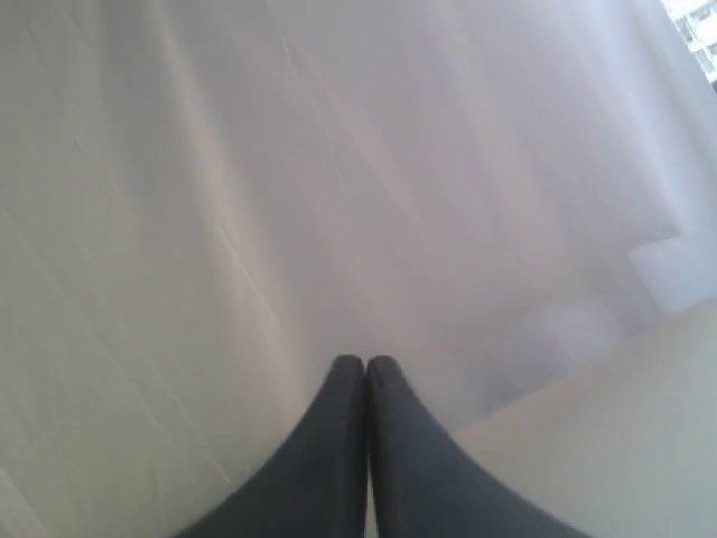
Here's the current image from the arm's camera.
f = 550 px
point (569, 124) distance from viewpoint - 70.3 centimetres
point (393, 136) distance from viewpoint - 70.6 centimetres
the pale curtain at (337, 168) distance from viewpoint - 70.9 centimetres
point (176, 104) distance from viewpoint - 70.5 centimetres
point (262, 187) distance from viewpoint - 71.0 centimetres
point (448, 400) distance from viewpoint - 75.0 centimetres
